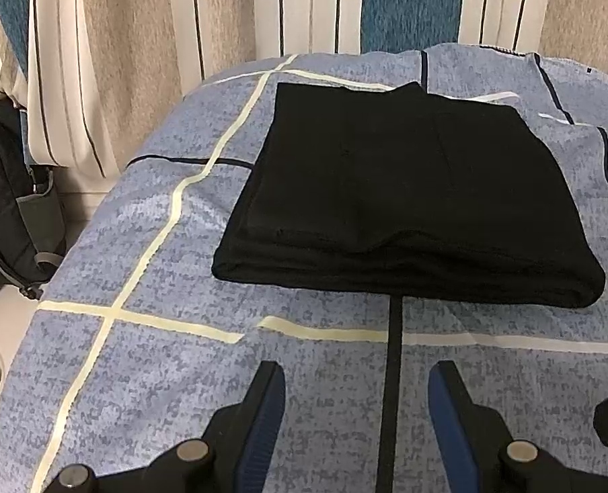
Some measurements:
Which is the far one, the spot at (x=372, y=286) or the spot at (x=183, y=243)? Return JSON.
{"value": "spot at (x=183, y=243)"}
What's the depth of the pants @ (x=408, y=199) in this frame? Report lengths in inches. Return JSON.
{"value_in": 8.2}
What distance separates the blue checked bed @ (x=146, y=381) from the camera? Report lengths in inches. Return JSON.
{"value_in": 7.0}
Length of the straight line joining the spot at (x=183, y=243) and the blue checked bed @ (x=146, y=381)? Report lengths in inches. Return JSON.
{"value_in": 3.6}
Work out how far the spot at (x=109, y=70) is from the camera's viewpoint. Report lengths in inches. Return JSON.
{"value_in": 22.4}
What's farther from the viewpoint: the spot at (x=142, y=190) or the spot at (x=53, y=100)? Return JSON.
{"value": "spot at (x=53, y=100)"}
